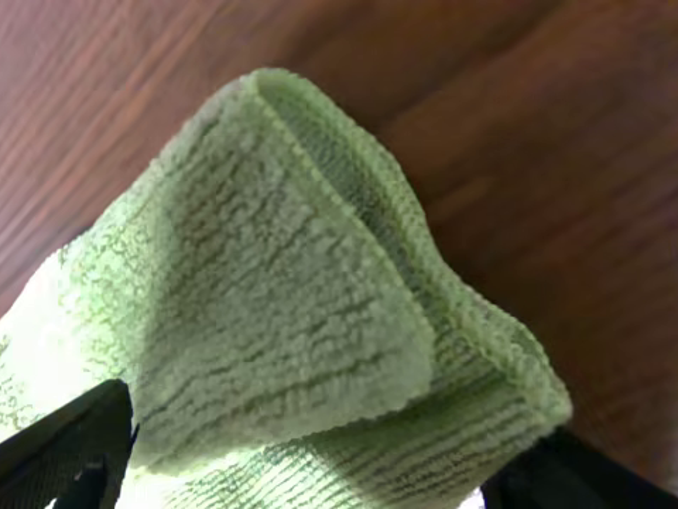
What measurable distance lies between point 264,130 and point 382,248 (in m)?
0.03

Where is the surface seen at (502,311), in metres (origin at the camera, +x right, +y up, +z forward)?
(0.030, -0.011, 0.088)

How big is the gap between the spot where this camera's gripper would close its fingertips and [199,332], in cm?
3.1

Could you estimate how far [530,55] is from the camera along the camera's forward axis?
9.1 centimetres

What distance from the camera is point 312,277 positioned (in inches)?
3.51

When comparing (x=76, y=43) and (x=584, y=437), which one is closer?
(x=584, y=437)

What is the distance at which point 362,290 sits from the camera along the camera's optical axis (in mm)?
85

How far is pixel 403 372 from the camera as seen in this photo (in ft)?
0.28

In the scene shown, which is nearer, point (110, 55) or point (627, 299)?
point (627, 299)

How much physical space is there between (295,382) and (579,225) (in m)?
0.06

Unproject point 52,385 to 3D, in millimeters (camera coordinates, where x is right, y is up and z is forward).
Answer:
(-88, -40, 134)

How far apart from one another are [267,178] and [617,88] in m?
0.07

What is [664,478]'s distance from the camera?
89 mm

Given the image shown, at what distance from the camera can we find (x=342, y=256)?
0.09 m

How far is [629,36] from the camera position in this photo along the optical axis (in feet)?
0.28

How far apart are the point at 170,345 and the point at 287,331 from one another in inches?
1.34

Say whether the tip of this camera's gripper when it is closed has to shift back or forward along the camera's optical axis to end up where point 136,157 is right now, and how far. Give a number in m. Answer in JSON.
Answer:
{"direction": "forward", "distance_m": 0.040}

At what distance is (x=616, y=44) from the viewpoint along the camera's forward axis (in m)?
0.09

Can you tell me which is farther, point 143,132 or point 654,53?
point 143,132

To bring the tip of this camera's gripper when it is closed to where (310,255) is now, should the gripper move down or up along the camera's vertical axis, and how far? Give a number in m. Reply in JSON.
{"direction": "up", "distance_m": 0.034}

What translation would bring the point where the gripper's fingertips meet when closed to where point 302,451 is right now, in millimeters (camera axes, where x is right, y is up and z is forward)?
(0, -9, 6)

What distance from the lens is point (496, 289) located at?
0.10 metres

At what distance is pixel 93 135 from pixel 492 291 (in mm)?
128

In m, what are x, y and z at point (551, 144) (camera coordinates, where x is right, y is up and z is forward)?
(0.041, 0.021, 0.091)

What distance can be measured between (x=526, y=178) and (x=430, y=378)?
4.3 cm
